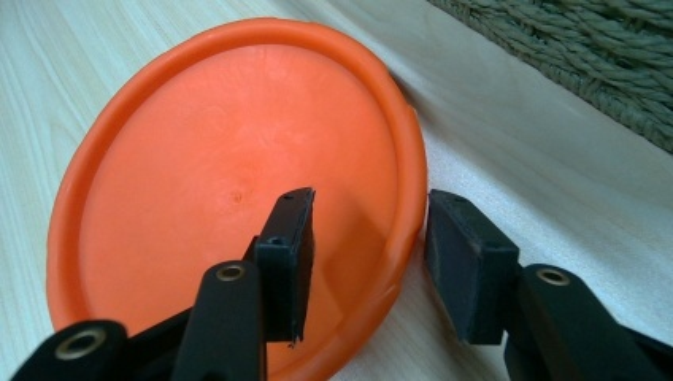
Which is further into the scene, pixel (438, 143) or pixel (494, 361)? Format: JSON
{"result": "pixel (438, 143)"}
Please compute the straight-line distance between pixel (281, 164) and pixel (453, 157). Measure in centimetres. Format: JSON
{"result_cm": 6.3}
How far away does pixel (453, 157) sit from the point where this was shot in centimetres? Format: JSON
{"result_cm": 12.6}
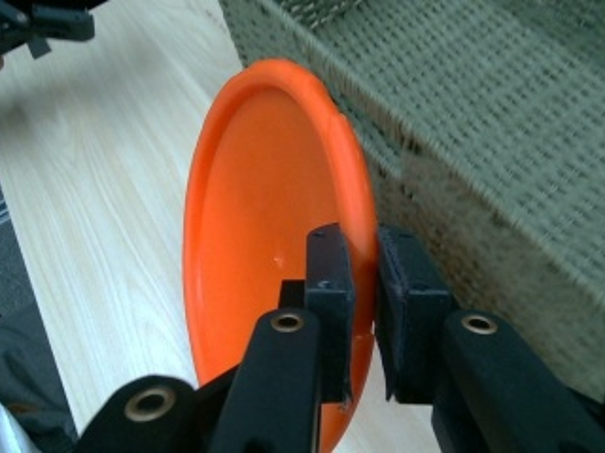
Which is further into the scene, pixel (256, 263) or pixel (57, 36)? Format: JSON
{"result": "pixel (57, 36)"}
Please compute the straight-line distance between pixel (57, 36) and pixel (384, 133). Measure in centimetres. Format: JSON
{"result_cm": 27.6}
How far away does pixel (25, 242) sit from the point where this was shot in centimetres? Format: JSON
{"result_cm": 35.6}
